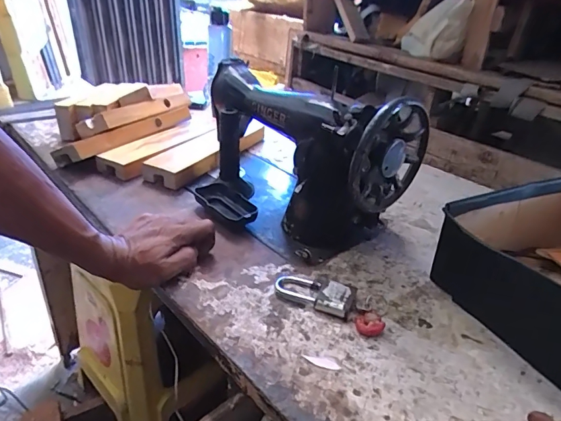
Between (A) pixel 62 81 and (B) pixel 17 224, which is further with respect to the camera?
(A) pixel 62 81

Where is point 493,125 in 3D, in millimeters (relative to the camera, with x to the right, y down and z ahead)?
(464, -186, 917)

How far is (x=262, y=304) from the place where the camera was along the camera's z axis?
1.508ft

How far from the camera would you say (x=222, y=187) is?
645 millimetres

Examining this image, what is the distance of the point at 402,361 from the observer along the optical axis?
1.320 ft

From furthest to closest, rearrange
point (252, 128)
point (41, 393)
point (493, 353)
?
1. point (41, 393)
2. point (252, 128)
3. point (493, 353)

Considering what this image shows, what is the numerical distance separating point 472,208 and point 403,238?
0.407 ft

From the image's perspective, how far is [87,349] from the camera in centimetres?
105.5

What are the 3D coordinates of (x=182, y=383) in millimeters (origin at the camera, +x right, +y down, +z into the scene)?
(-214, 381, 924)

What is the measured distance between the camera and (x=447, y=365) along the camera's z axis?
401 millimetres

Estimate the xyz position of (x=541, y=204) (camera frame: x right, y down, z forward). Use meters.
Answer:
(0.343, -0.008, 0.553)

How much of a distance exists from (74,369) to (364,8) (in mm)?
1287

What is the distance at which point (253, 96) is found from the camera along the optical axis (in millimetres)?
605

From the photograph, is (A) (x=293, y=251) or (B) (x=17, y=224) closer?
(B) (x=17, y=224)

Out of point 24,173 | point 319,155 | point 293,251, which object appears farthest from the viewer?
point 293,251

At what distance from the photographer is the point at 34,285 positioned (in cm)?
150.2

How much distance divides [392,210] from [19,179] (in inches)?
19.58

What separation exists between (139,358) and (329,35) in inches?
35.59

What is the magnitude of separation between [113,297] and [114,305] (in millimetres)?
31

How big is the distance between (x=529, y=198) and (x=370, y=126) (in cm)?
25.6

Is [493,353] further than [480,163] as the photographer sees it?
No

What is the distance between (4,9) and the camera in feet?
5.484

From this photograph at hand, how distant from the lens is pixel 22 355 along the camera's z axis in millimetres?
1213
